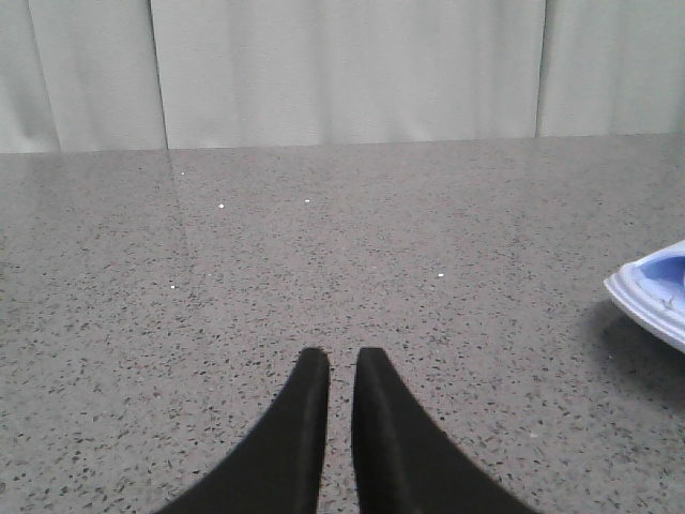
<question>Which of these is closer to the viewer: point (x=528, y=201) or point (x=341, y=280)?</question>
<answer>point (x=341, y=280)</answer>
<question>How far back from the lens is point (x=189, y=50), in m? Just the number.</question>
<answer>0.57</answer>
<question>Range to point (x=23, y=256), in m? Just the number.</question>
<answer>0.37</answer>
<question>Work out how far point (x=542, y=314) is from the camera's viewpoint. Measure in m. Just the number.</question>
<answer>0.29</answer>
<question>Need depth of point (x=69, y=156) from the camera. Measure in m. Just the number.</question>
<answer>0.59</answer>
